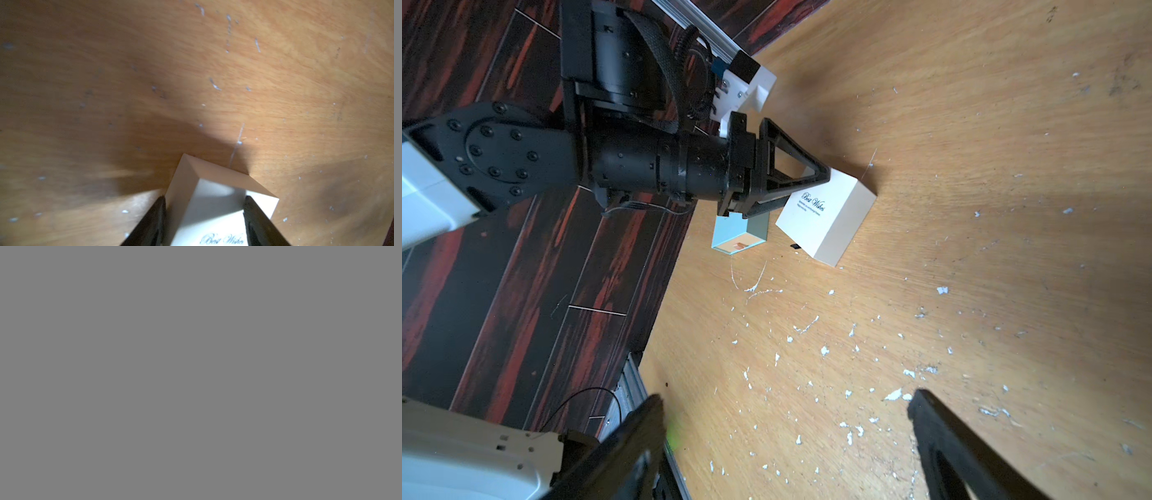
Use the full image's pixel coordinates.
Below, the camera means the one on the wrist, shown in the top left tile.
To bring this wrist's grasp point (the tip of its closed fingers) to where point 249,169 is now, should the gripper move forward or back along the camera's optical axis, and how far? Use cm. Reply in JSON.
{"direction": "forward", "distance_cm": 4.7}

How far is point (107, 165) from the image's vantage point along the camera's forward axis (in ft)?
0.296

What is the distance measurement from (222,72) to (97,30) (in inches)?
3.26

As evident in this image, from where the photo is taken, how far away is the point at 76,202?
88 mm

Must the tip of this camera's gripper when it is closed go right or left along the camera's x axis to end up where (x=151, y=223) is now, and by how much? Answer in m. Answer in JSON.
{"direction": "left", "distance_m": 0.024}

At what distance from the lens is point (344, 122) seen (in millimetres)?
200

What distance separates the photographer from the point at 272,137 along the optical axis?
0.146m

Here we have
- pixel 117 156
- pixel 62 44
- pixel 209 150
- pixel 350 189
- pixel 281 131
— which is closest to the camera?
pixel 62 44

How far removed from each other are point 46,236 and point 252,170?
16.2 cm

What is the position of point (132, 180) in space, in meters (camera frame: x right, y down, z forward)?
(-0.048, 0.038, 0.098)

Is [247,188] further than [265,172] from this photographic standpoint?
No

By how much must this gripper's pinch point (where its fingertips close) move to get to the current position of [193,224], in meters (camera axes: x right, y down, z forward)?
(-0.004, 0.006, -0.014)

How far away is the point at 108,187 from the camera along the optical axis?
9.3 cm

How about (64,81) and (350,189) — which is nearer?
(64,81)

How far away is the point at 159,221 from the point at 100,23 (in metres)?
0.107

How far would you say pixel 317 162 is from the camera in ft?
0.629

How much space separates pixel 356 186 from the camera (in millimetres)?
267

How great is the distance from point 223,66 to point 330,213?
0.317 m

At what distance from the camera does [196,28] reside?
95 millimetres

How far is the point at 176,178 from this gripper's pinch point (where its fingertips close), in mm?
22

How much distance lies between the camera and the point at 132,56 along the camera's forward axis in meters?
0.084

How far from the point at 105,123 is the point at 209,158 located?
0.265ft

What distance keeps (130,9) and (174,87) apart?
0.048 metres

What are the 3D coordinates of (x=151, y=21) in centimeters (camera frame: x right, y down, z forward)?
(-2.9, -5.8, 8.4)

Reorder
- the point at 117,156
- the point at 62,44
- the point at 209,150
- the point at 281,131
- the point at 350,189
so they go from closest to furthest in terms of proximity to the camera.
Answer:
1. the point at 62,44
2. the point at 117,156
3. the point at 209,150
4. the point at 281,131
5. the point at 350,189

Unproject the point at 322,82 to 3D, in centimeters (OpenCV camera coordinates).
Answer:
(14.4, -4.4, 16.1)

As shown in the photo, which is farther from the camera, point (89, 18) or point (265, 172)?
point (265, 172)
